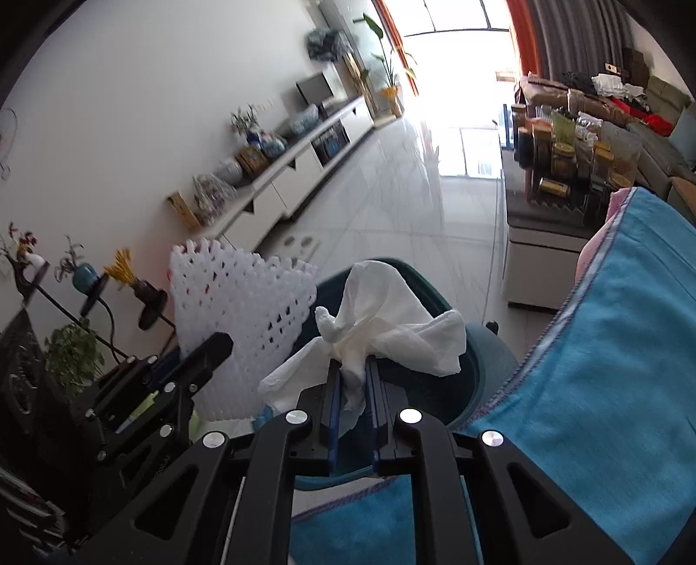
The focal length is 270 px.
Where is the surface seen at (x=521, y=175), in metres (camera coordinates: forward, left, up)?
(0.733, -0.611, 0.451)

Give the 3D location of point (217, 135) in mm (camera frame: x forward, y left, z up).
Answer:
(1411, 912, 1141)

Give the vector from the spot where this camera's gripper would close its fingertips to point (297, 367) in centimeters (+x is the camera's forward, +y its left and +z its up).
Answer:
(1.8, 3.1, -0.1)

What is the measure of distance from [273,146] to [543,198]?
163.6 cm

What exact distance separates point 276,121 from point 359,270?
2.320m

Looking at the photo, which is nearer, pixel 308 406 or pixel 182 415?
pixel 308 406

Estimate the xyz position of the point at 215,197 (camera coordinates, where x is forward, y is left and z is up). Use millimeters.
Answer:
(1371, 808, 621)

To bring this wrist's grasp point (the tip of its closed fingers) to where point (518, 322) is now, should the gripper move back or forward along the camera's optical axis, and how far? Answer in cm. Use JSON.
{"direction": "forward", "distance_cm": 71.1}

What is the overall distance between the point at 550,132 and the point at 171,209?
6.319 feet

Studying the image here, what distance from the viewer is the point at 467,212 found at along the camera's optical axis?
129.2cm

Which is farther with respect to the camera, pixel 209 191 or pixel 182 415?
pixel 209 191

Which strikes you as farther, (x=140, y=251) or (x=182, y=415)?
(x=140, y=251)

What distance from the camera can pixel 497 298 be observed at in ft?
3.075

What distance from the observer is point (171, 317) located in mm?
1400

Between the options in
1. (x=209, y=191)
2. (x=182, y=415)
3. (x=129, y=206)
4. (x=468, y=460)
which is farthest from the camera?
(x=209, y=191)

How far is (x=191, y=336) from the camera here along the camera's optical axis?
0.145m

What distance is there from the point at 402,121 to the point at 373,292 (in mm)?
3116

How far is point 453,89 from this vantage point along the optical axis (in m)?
2.473

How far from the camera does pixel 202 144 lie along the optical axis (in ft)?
4.373

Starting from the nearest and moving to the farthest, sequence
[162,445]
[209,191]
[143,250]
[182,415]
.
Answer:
[162,445]
[182,415]
[143,250]
[209,191]

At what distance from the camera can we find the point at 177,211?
50.40 inches

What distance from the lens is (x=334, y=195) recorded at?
71.47 inches

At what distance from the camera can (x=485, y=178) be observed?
142.7 cm

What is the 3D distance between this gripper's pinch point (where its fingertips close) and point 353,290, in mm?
44

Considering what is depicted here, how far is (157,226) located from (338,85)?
2.413m

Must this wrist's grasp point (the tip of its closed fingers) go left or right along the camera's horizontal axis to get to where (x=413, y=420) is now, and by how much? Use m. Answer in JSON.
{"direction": "right", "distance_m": 0.018}

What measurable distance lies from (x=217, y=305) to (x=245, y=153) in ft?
5.788
